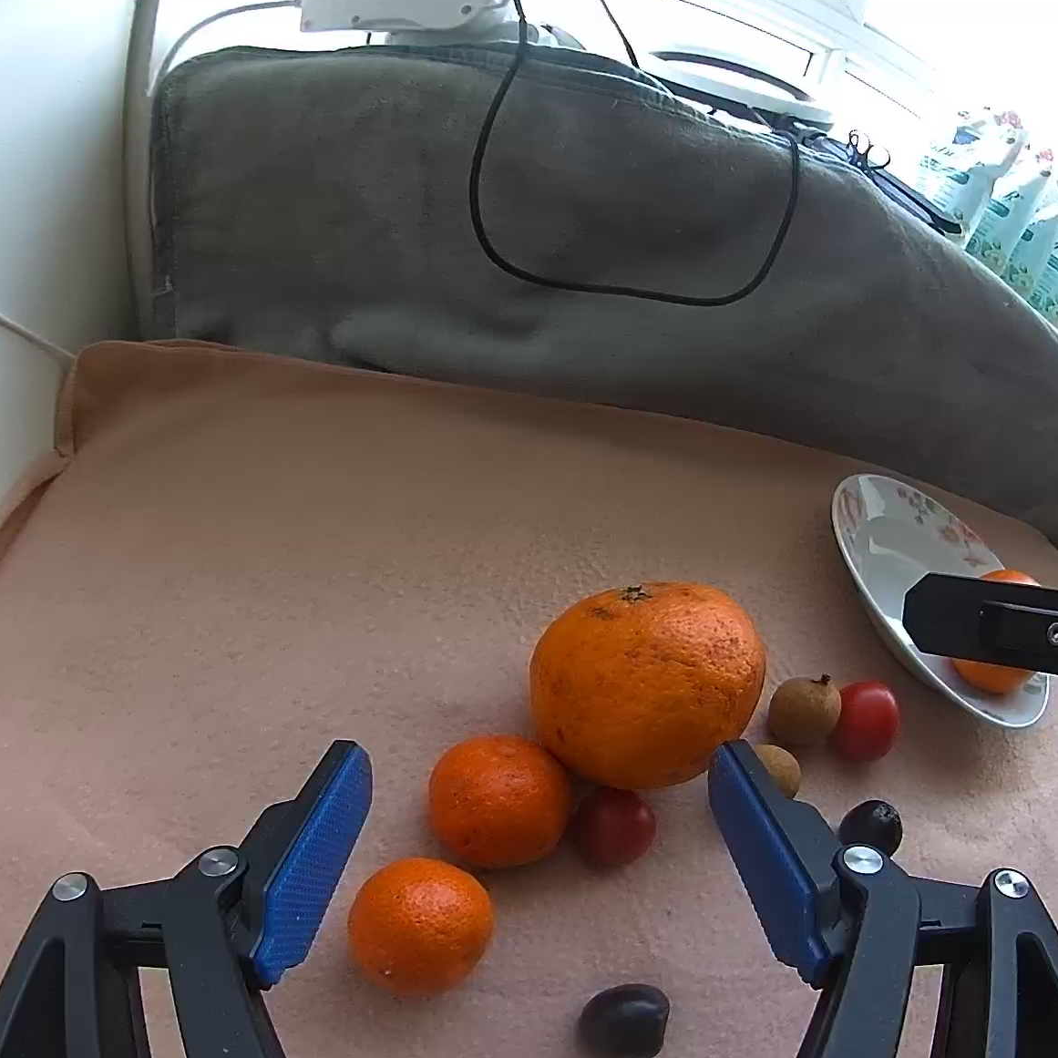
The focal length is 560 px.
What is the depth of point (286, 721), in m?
0.164
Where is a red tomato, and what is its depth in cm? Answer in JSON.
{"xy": [867, 728], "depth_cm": 18.9}
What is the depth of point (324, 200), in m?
0.215
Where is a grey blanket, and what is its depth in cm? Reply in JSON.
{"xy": [311, 181], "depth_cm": 20.5}
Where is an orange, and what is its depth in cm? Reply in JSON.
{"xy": [644, 675], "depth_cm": 13.7}
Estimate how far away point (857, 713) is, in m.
0.193
